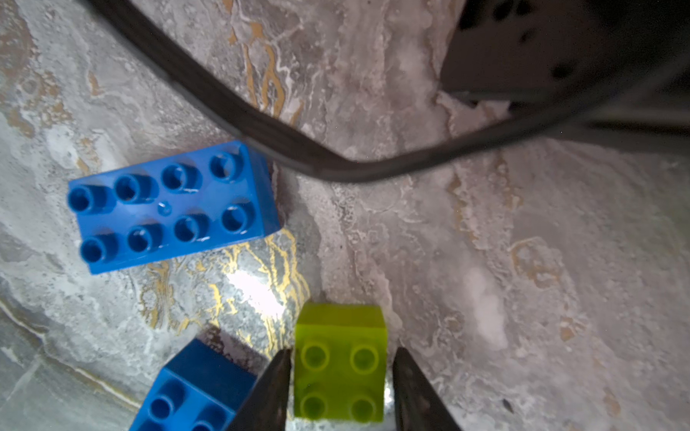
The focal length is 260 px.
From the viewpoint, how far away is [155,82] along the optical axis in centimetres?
10.2

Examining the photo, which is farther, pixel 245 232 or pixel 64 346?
pixel 64 346

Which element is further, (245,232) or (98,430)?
(98,430)

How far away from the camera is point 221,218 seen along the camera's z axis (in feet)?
0.27

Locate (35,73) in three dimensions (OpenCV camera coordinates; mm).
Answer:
(-127, -54, 102)

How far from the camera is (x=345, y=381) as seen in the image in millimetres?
84

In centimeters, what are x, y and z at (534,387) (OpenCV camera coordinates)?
(7.8, 6.6, 10.8)

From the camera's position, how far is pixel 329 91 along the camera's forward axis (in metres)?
0.10

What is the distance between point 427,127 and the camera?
10.3 cm

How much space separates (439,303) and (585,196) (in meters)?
0.07

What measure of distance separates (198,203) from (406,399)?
89 mm

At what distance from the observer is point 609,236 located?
10.5 cm

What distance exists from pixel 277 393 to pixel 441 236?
0.08m

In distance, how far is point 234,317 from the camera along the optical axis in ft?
0.35

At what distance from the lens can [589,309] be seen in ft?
0.35

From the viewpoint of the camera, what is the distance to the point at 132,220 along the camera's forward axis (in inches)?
3.39

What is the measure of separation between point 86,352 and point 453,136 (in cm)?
17.6

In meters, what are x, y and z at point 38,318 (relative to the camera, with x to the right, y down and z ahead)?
(-0.132, 0.042, 0.108)

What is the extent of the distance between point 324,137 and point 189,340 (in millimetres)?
98

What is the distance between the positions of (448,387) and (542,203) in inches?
3.13
